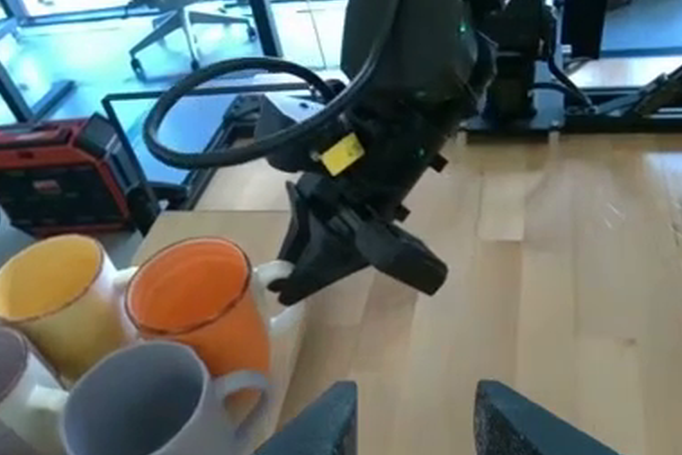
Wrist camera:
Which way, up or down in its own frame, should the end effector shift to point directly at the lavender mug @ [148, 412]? Down.
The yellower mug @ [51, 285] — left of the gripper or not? Yes.
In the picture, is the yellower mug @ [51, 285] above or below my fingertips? Above.
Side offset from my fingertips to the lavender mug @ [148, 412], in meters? Left by 0.148 m.
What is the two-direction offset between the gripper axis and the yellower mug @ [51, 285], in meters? Left by 0.241 m, down by 0.081 m.
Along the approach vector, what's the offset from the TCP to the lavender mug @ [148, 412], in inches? 9.1 in.
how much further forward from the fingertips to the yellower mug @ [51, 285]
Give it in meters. 0.312 m.
